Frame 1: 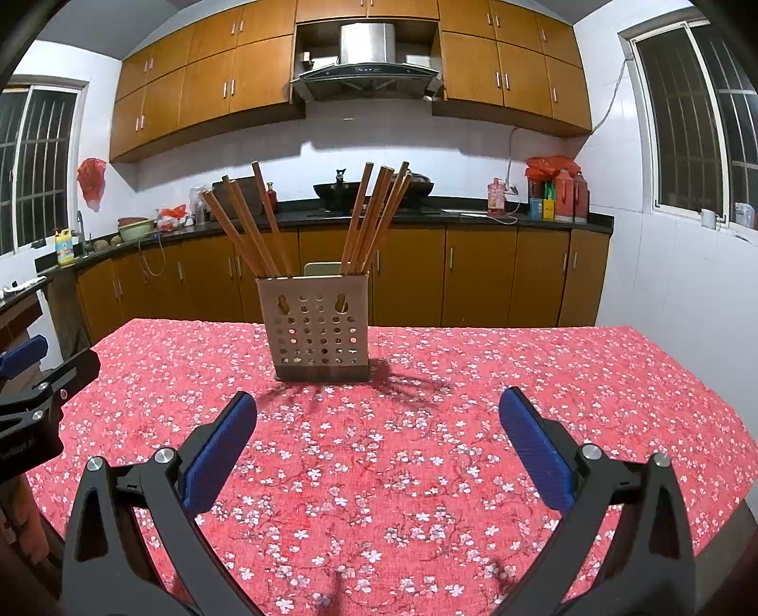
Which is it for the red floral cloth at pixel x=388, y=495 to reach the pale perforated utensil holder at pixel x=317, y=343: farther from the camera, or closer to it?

Farther

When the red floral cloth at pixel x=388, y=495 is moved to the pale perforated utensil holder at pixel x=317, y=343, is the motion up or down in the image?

Up

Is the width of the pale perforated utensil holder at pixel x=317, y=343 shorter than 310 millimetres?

Yes

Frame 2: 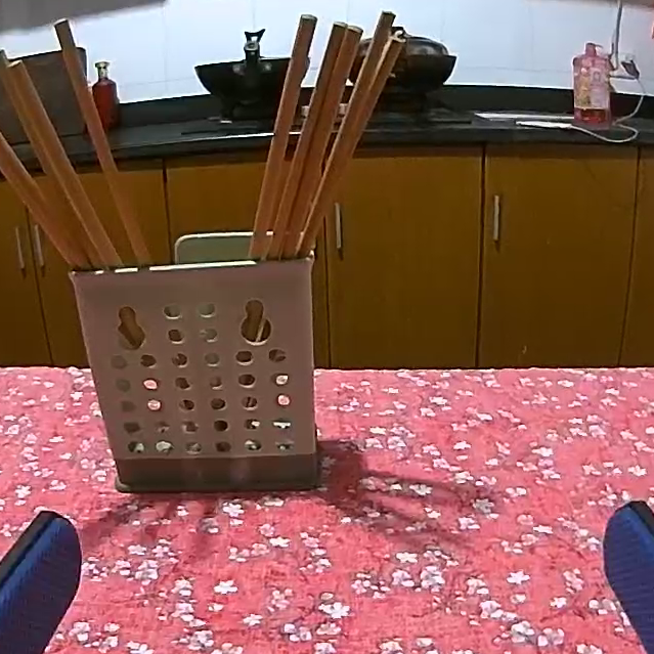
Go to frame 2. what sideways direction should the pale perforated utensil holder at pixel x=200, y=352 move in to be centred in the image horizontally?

Right

